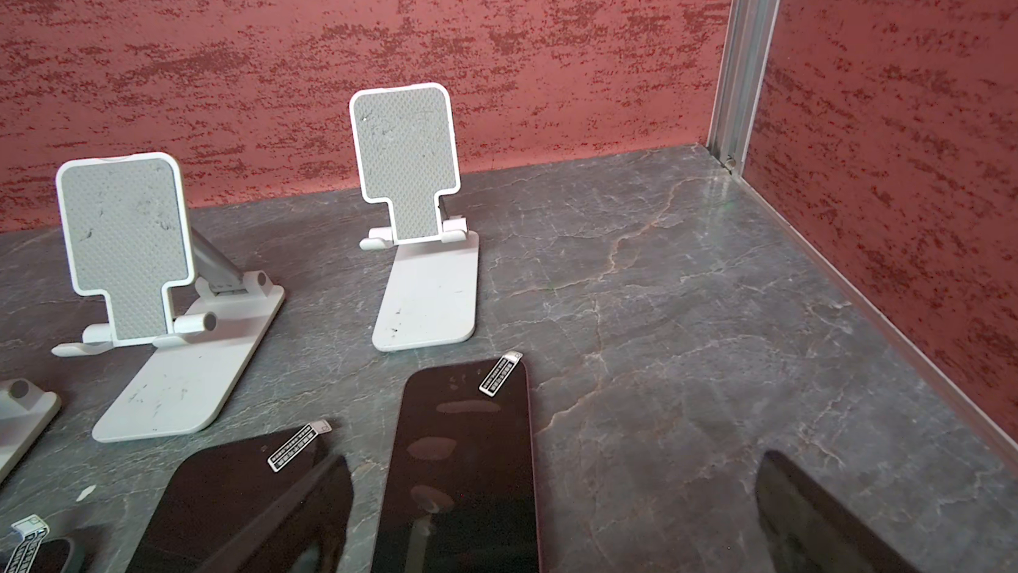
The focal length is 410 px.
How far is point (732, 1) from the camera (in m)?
0.421
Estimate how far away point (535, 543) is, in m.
0.171
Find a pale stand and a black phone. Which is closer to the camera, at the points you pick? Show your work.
Pale stand: pixel (136, 252), depth ≈ 22.7 cm
Black phone: pixel (454, 564), depth ≈ 16.8 cm
Comparison: 16.8 < 22.7
Closer to the camera: black phone
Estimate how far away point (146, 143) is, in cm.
41.7
